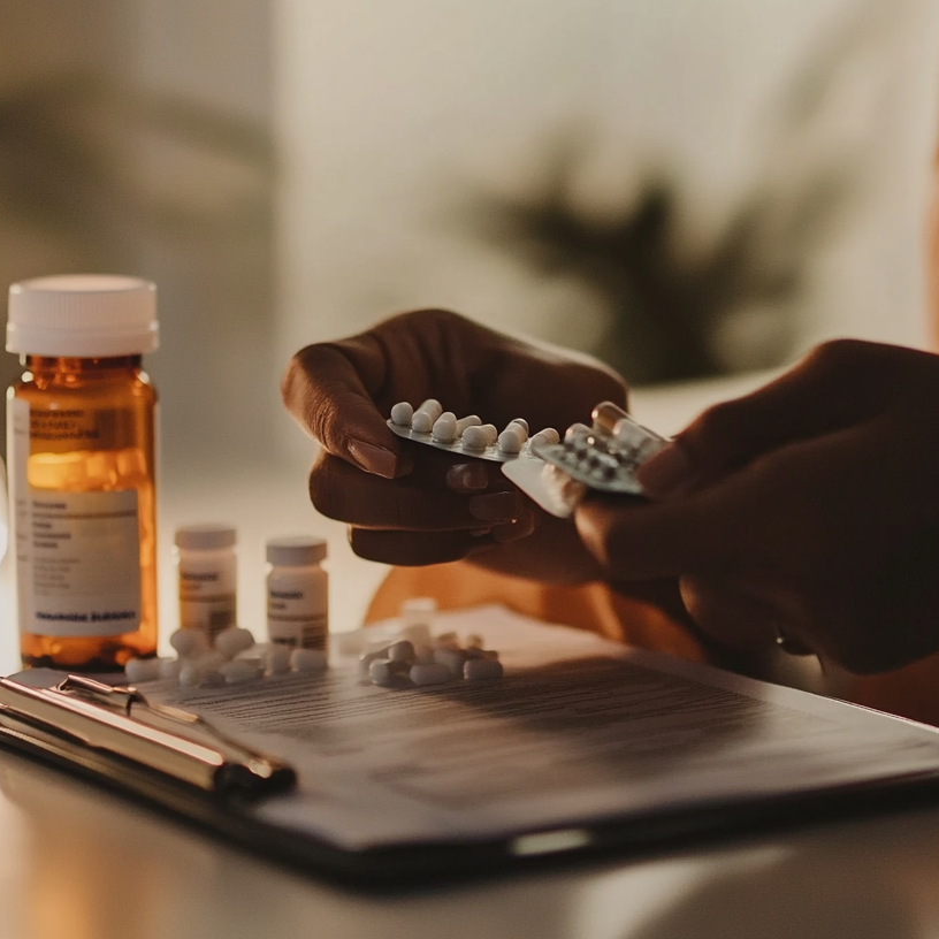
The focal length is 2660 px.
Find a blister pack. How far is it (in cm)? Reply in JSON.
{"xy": [541, 451], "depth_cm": 62.4}
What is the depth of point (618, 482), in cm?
60.5
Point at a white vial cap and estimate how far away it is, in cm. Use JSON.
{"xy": [82, 315], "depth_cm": 74.0}
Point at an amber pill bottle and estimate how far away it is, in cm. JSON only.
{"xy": [84, 468], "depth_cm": 74.5}
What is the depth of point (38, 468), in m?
0.745
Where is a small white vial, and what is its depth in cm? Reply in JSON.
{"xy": [298, 593], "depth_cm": 75.5}
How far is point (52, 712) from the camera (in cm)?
64.8
